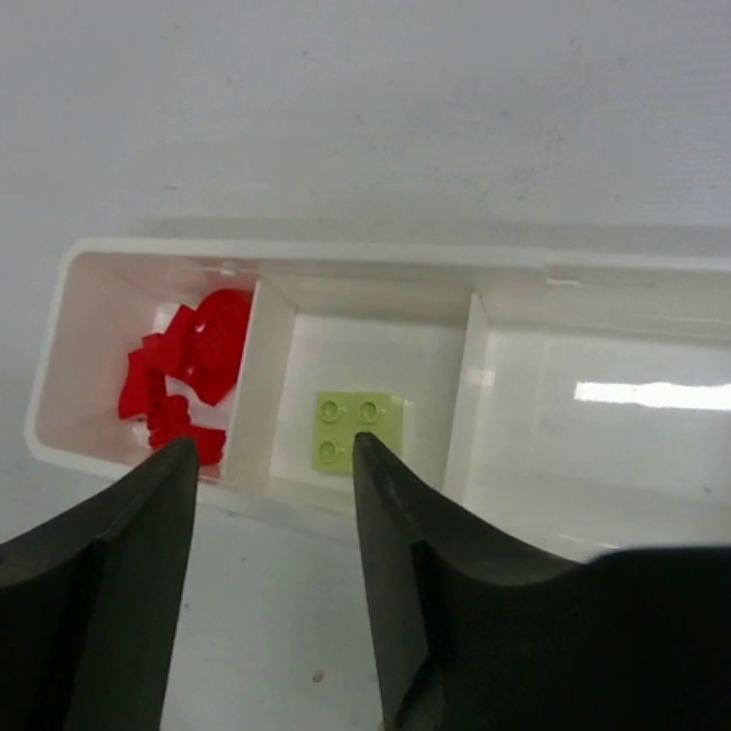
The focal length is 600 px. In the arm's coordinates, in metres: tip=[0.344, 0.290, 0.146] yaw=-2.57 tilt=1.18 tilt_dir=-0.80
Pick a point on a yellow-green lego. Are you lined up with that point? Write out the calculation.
Yellow-green lego: pixel (344, 411)
Where the gripper would land if it went straight down: (402, 479)
Gap right in the image ≈ -0.013 m
Gap up in the image ≈ 0.024 m
Image right, in the arm's axes = (cos(yaw), sin(yaw)) = (cos(-2.57), sin(-2.57)) = (-0.841, -0.541)
Image up, in the arm's axes = (-sin(yaw), cos(yaw)) = (0.541, -0.841)
Move = gap right × image right + gap up × image up = -0.013 × (-0.841, -0.541) + 0.024 × (0.541, -0.841) = (0.024, -0.013) m
Target = tip + move = (0.344, 0.290) + (0.024, -0.013) = (0.368, 0.277) m
Length of the move = √(0.024² + (-0.013)²) = 0.027 m
Lined up (within 0.02 m)? 0.027 ≥ 0.02, so no
